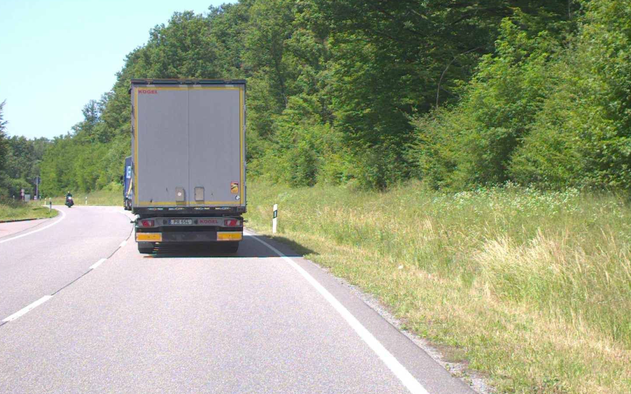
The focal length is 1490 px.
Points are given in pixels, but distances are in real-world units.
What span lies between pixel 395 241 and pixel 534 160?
848cm

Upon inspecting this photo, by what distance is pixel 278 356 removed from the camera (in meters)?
13.3

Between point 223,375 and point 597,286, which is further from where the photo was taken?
point 597,286

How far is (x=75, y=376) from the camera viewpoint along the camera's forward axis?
12.0 metres

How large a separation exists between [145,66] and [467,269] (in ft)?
32.1

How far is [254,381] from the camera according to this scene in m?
11.8

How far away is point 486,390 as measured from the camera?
11300mm

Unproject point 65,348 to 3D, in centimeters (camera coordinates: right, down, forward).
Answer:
(-237, 143, 1409)

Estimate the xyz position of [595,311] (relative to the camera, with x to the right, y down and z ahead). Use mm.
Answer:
(3033, 1231, 16239)

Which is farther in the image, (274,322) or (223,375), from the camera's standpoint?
(274,322)

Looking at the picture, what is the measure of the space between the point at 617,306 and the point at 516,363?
2944 millimetres

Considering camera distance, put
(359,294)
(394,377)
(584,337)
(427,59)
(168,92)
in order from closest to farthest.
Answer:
1. (394,377)
2. (584,337)
3. (359,294)
4. (168,92)
5. (427,59)

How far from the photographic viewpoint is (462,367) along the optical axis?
12704mm

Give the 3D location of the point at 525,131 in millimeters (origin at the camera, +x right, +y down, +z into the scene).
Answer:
(6354, -1957, 45302)

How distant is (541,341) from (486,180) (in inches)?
1382

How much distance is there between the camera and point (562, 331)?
54.1 ft

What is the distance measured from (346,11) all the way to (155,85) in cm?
3791

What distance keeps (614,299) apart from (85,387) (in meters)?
7.14

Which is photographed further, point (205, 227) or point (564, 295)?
point (205, 227)

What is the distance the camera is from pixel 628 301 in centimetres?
1610

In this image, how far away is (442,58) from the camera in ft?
243

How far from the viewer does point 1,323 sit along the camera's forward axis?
54.7 feet

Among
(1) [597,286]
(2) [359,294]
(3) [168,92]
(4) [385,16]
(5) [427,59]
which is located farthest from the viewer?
(5) [427,59]
